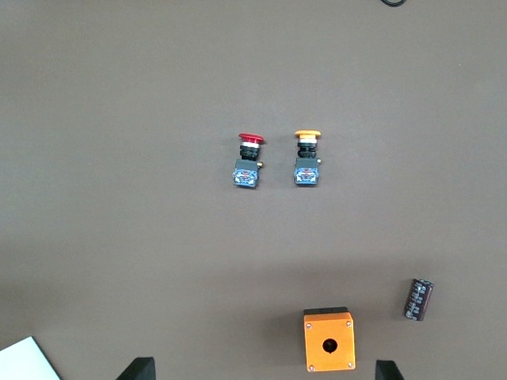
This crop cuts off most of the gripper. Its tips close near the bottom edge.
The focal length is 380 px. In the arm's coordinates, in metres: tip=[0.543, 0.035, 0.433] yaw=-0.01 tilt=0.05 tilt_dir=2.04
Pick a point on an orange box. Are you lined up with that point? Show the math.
Orange box: at (328, 326)
Where the gripper would land: (291, 251)
Offset right in the image ≈ 0.054 m
Offset up in the image ≈ -0.103 m
Image right, in the arm's axes = (cos(yaw), sin(yaw)) = (cos(-0.01), sin(-0.01)) = (1.000, -0.010)
Image up, in the arm's axes = (-sin(yaw), cos(yaw)) = (0.010, 1.000)
Move = offset right × image right + offset up × image up = 0.054 × (1.000, -0.010) + (-0.103) × (0.010, 1.000) = (0.053, -0.104) m
New position = tip + move = (0.543, 0.035) + (0.053, -0.104) = (0.596, -0.069) m
Length of the move = √(0.053² + (-0.104)²) = 0.117 m
Lined up (within 0.02 m)? 0.117 ≥ 0.02, so no
